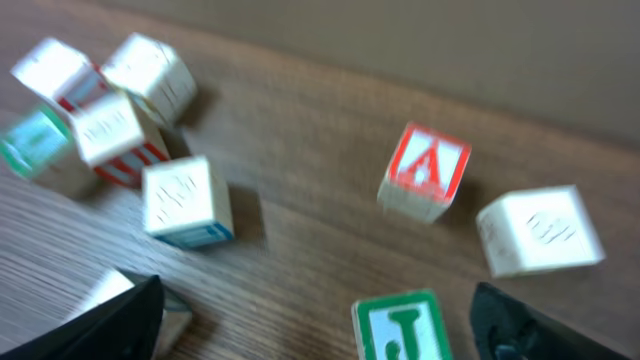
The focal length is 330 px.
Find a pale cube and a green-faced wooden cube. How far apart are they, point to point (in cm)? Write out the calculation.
Pale cube: pixel (538, 236), depth ≈ 12.7 cm
Green-faced wooden cube: pixel (398, 325), depth ≈ 11.6 cm
Offset in the image plane ≈ 6.6 cm
Depth offset = 12.7 - 11.6 = 1.1 cm
Total distance = √(offset in the image plane² + depth offset²) = √(6.6² + 1.1²) = 6.7 cm
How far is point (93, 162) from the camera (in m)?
0.152
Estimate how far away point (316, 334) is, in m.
0.145
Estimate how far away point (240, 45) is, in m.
0.214
